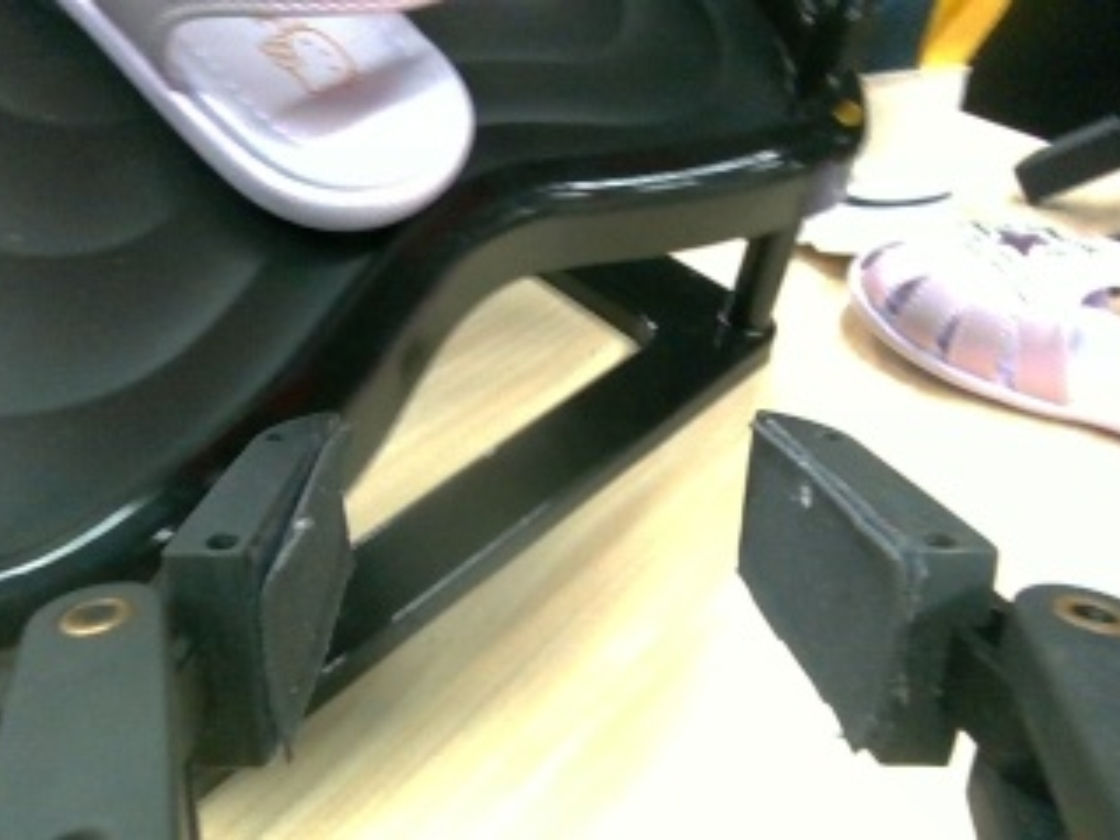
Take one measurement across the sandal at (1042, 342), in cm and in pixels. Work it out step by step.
Actual size ≈ 5.7 cm
Edge pixels: (1018, 408), (1080, 241)
Size in the image = √((1080 - 1018)² + (408 - 241)²) = 178 px
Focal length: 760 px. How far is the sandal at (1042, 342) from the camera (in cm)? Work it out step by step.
Distance from the camera = focal length · actual size / size in the image = 760 · 5.7 / 178 = 24.3 cm
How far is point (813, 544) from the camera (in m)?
0.085
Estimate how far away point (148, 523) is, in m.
0.104
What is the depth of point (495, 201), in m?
0.154
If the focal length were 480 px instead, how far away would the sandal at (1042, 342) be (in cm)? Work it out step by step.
Distance from the camera = focal length · actual size / size in the image = 480 · 5.7 / 178 = 15.4 cm
